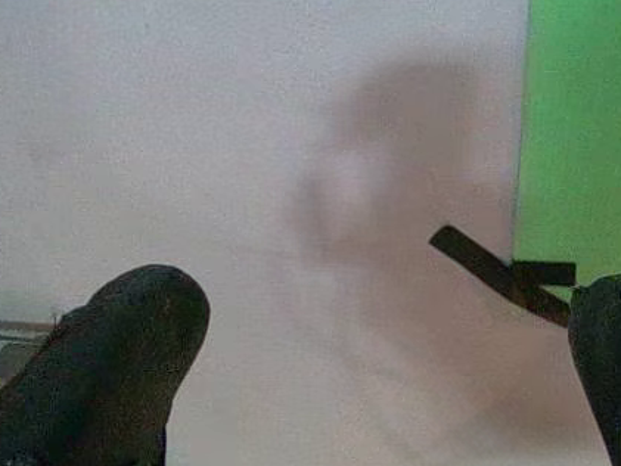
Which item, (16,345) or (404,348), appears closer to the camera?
(404,348)

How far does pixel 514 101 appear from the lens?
242mm

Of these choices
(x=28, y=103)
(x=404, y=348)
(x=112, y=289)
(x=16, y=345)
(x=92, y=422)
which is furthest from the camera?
(x=16, y=345)

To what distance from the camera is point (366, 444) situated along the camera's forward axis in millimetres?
427

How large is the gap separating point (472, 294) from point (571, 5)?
0.152 meters

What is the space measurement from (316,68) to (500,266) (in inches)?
5.21

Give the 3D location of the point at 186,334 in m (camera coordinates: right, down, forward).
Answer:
(-0.019, 0.016, 0.095)

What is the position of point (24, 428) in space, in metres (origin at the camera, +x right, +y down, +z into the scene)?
(-0.029, 0.020, 0.061)

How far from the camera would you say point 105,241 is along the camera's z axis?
0.358m

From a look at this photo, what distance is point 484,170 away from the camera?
26.6cm

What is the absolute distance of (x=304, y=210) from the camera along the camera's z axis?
30.8cm

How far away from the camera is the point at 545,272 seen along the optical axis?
291 mm

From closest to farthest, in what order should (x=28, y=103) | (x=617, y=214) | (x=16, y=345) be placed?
(x=617, y=214) < (x=28, y=103) < (x=16, y=345)

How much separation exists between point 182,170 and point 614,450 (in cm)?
26.1

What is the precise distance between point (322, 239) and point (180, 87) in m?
0.103

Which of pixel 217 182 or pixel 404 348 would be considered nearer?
pixel 217 182

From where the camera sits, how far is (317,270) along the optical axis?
33.3 cm

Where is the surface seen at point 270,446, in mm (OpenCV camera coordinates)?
(-30, 164, 458)

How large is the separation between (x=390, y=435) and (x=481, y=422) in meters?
0.067

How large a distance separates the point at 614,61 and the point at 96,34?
215mm

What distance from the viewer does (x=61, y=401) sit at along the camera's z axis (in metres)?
0.065

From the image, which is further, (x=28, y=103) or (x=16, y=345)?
(x=16, y=345)

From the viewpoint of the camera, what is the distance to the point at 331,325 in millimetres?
359
